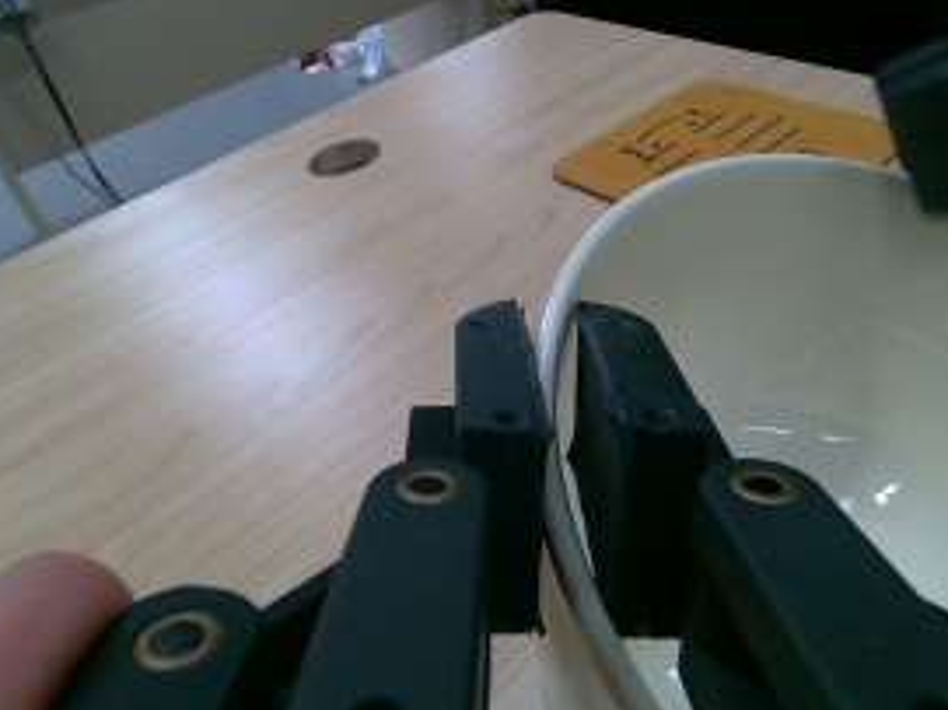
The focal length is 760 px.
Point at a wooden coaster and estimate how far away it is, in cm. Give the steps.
Location: (722, 120)
Endpoints: (576, 152), (856, 113)
Apparent span = sqrt((856 - 576)^2 + (152 - 113)^2) = 283 px
Physical span ≈ 15.5 cm
Distance = focal length * physical span / apparent span = 760 * 15.5 / 283 = 41.6 cm
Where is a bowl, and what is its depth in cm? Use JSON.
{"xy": [921, 355], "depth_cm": 17.4}
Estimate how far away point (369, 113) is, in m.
0.54
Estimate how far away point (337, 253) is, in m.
0.41
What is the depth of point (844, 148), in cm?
39.0
